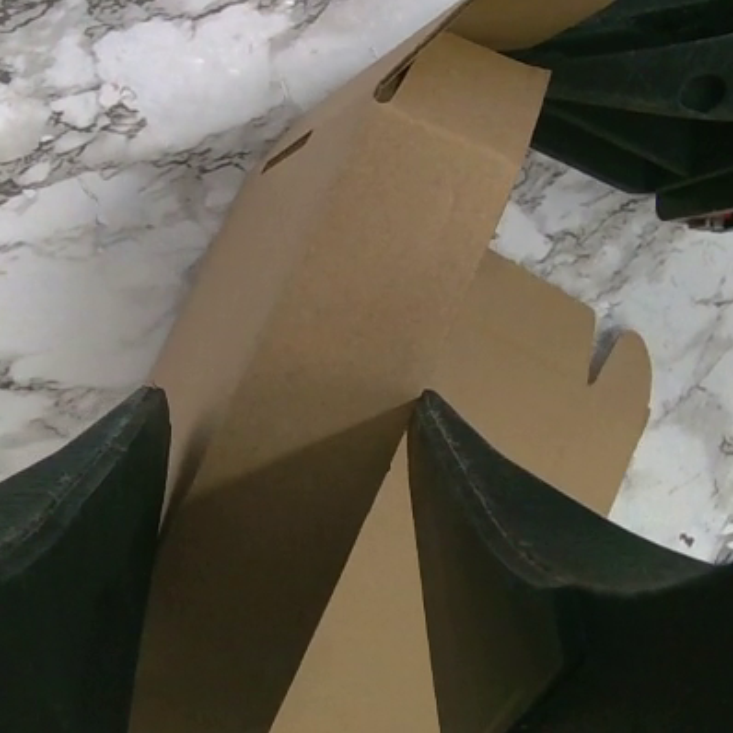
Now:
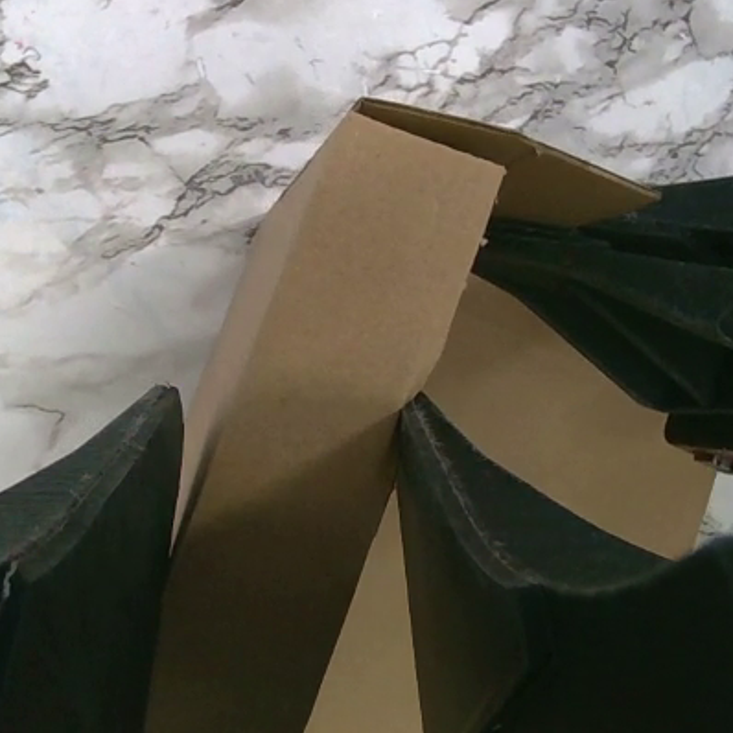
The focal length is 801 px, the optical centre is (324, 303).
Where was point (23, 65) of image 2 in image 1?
[120, 106]
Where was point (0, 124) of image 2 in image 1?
[107, 167]
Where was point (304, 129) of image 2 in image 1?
hidden
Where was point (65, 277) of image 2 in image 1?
[181, 304]
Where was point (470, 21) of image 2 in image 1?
hidden
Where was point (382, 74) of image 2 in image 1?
hidden
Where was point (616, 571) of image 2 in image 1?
on the gripper
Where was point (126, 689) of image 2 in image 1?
on the gripper
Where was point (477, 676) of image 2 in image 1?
on the gripper
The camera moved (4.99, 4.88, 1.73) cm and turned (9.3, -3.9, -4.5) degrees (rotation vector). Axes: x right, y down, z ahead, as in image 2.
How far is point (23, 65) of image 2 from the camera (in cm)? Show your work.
Same point in image 1: (120, 106)
Lens distortion: small
With the camera's turn undone = (120, 106) rotated by (-9.3, 3.9, 4.5) degrees = (192, 229)
Parallax in x = 192 - 23 = 169 px
Pixels from centre = 192 - 324 = -132 px
Depth = (focal length * move right - pixels from centre * move ahead) / parallax = (801 * 4.99 - (-132) * 1.73) / 169 = (3996.99 - (-228.36)) / 169 = 4225.35 / 169 = 25.0 cm
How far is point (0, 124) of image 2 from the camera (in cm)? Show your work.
Same point in image 1: (107, 167)
Lens distortion: small
With the camera's turn undone = (107, 167) rotated by (-9.3, 3.9, 4.5) degrees = (173, 285)
Parallax in x = 173 - 0 = 173 px
Pixels from centre = 173 - 324 = -151 px
Depth = (focal length * move right - pixels from centre * move ahead) / parallax = (801 * 4.99 - (-151) * 1.73) / 173 = (3996.99 - (-261.23)) / 173 = 4258.22 / 173 = 24.6 cm
